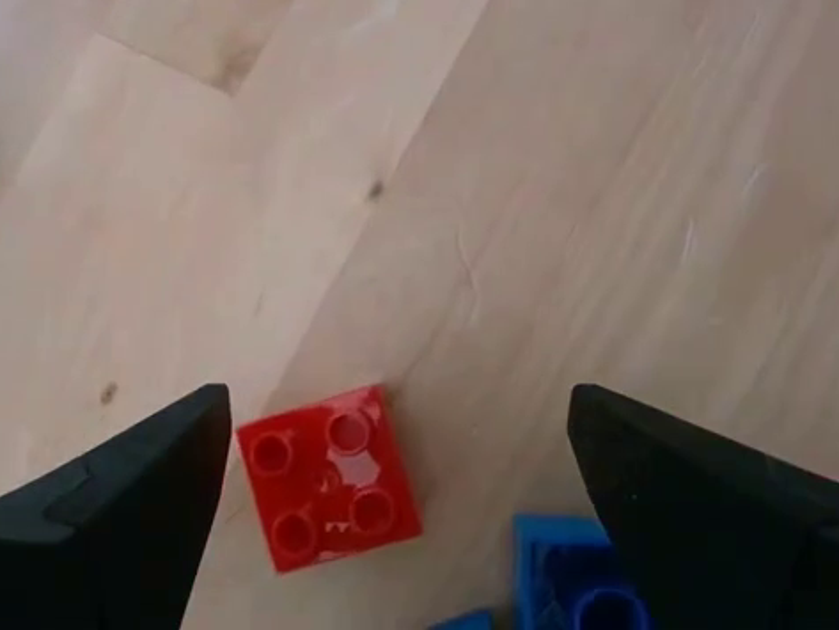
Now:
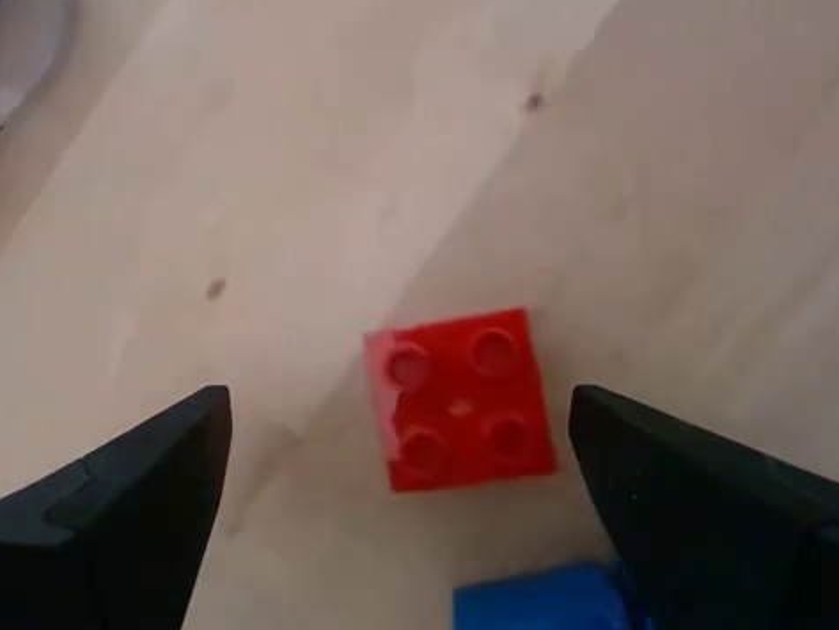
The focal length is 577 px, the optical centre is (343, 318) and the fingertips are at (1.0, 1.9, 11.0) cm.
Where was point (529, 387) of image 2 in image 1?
[389, 460]
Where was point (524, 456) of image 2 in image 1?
[387, 525]
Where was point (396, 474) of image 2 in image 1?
[277, 556]
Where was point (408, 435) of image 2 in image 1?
[280, 519]
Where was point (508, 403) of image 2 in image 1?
[369, 477]
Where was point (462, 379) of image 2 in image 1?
[329, 459]
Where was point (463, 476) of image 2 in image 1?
[335, 550]
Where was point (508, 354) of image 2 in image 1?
[368, 430]
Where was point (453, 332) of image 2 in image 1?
[314, 417]
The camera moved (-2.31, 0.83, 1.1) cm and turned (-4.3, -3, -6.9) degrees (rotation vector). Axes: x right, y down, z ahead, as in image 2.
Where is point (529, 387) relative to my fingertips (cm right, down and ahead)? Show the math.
Match in image 1: (389, 460)
Lens distortion: small
Corrected for the turn = (389, 460) rotated by (4.3, 3, 6.9) degrees = (404, 422)
Disparity in x = 404 − 529 = -125 px
Pixels from centre = 404 − 343 = 61 px
Depth = (focal length × move right − pixels from centre × move ahead) / disparity = (577 × (-2.31) − 61 × 1.1) / (-125) = (-1332.87 − 67.1) / (-125) = -1399.97 / (-125) = 11.2 cm
Right of the camera = (x − centre x) × depth / focal length = (529 − 343) × 11.2 / 577 = 3.6 cm
Down from the camera = (y − centre y) × depth / focal length = (387 − 318) × 11.2 / 577 = 1.3 cm
Offset = (right, down, depth) − fingertips = (3.6, 1.3, 11.2) − (1.0, 1.9, 11.0) = (2.6, -0.6, 0.2) cm
Would the fingertips close on that exact spot? maybe
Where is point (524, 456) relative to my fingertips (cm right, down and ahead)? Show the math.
Match in image 1: (387, 525)
Lens distortion: small
Corrected for the turn = (387, 525) rotated by (4.3, 3, 6.9) degrees = (394, 484)
Disparity in x = 394 − 524 = -130 px
Pixels from centre = 394 − 343 = 51 px
Depth = (focal length × move right − pixels from centre × move ahead) / disparity = (577 × (-2.31) − 51 × 1.1) / (-130) = (-1332.87 − 56.1) / (-130) = -1388.97 / (-130) = 10.7 cm
Right of the camera = (x − centre x) × depth / focal length = (524 − 343) × 10.7 / 577 = 3.4 cm
Down from the camera = (y − centre y) × depth / focal length = (456 − 318) × 10.7 / 577 = 2.6 cm
Offset = (right, down, depth) − fingertips = (3.4, 2.6, 10.7) − (1.0, 1.9, 11.0) = (2.4, 0.7, -0.3) cm
Would the fingertips close on that exact spot? maybe
